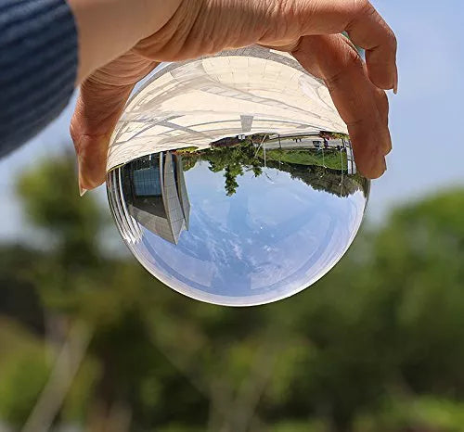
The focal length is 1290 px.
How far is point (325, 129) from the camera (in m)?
0.492
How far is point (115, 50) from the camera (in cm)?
42.6
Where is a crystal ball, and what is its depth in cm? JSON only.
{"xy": [235, 177], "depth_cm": 48.3}
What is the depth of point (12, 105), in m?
0.382
